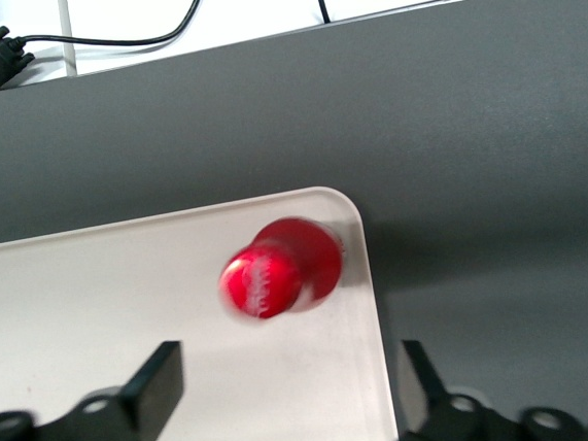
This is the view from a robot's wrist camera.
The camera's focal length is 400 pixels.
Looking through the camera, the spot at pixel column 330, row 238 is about 8.9 in away.
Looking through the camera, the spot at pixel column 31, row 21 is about 14.4 in away.
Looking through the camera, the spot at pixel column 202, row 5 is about 13.6 in away.
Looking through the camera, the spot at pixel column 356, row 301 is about 12.0 in away.
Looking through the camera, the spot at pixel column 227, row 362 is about 12.5 in away.
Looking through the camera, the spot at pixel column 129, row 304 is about 13.0 in away.
